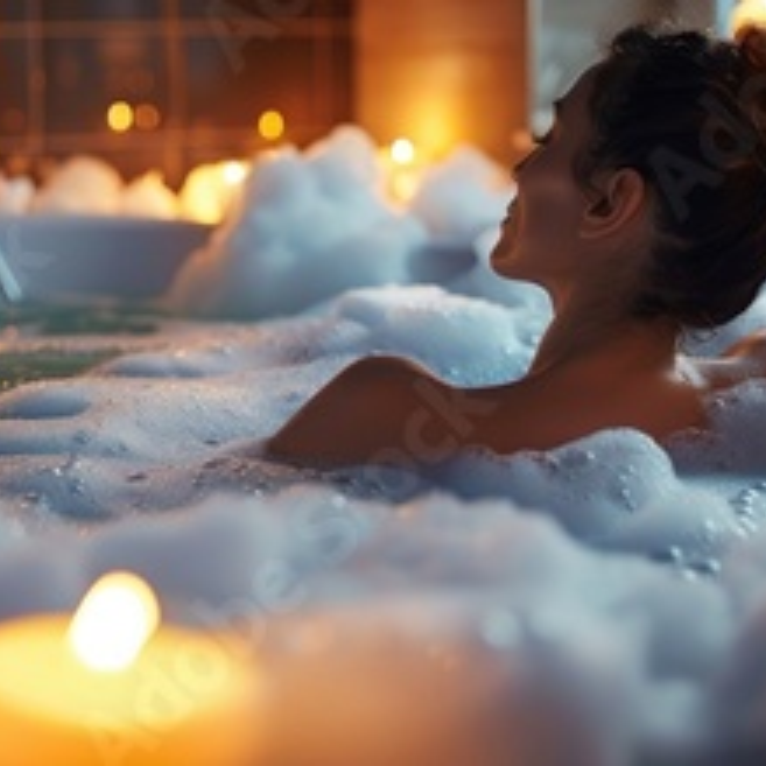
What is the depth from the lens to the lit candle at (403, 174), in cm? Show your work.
Edges: (402, 137), (405, 203)
Physical span across the view: about 11.0 cm
Span in pixels = sqrt((405 - 402)^2 + (203 - 137)^2) = 66 px
Focal length: about 2230 px
Depth = focal length * physical span / span in pixels = 2230 * 11.0 / 66 = 371.7 cm
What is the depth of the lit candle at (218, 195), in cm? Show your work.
Edges: (179, 190), (241, 190)
Physical span across the view: about 10.9 cm
Span in pixels = 241 - 179 = 62 px
Depth = focal length * physical span / span in pixels = 2230 * 10.9 / 62 = 392.0 cm
